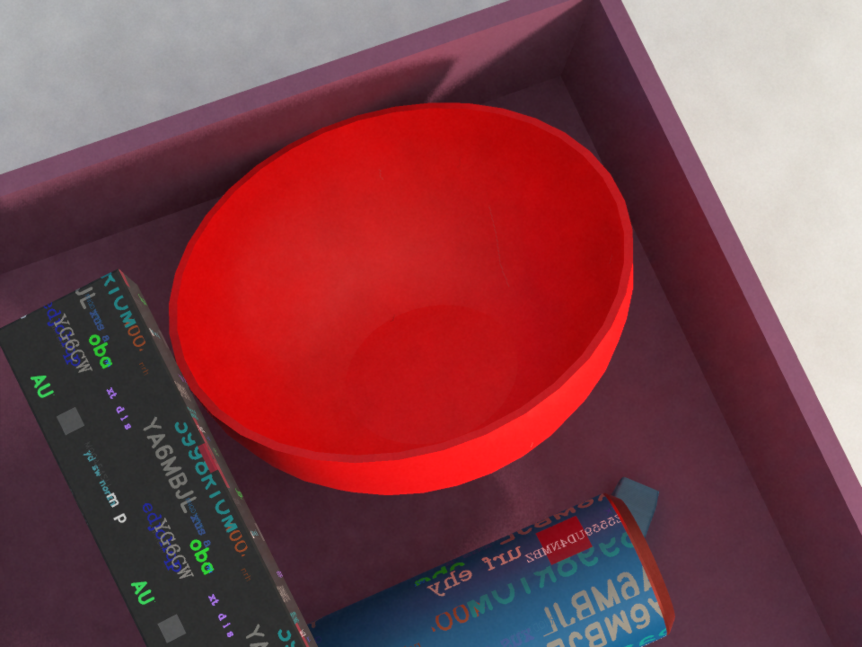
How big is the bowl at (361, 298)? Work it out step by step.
Real size ≈ 16.2 cm
Edges: (170, 298), (629, 298)
Size in the image = 629 - 170 = 459 px
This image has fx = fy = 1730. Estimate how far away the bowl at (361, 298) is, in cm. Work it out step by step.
Depth = focal length · real size / size in the image = 1730 · 16.2 / 459 = 61.1 cm
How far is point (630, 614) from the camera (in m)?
0.575
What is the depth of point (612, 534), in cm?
57.8
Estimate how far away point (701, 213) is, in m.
0.617
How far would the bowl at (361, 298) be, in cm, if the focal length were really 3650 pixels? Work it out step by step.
Depth = focal length · real size / size in the image = 3650 · 16.2 / 459 = 128.8 cm
